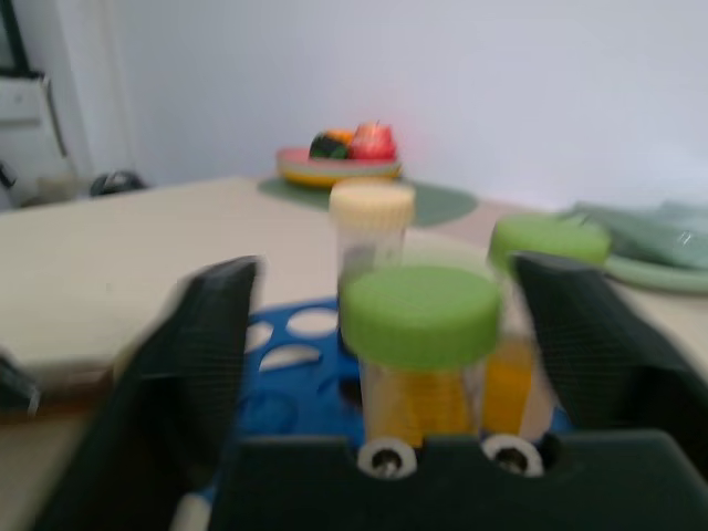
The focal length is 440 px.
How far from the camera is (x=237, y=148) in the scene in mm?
972

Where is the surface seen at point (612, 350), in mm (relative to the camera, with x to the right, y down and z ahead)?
(41, 13, 68)

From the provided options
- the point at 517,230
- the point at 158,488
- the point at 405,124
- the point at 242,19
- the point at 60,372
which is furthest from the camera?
the point at 242,19

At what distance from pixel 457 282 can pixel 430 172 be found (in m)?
0.600

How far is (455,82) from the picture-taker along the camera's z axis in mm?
601

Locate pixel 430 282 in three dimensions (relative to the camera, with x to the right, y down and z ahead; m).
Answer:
(0.018, 0.004, 0.099)

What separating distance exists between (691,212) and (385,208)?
0.402m

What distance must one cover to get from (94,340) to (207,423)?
25.4 cm

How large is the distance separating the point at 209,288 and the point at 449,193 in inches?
23.22

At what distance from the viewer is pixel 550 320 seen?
0.083 m

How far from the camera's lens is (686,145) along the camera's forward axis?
445 millimetres

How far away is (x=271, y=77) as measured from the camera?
0.835 m

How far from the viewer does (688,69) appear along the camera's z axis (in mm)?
429

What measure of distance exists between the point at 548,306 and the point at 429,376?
0.091ft

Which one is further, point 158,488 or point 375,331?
point 375,331

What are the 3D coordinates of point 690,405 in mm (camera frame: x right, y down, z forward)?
(48, 20, 60)

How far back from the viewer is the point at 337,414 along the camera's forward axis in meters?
0.160

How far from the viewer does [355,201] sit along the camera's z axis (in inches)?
6.24

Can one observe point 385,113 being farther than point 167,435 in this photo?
Yes

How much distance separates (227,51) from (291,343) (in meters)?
0.875

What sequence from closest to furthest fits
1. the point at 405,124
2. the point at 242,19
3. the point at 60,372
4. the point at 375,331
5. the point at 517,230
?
the point at 375,331 → the point at 517,230 → the point at 60,372 → the point at 405,124 → the point at 242,19

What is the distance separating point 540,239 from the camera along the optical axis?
0.114 metres
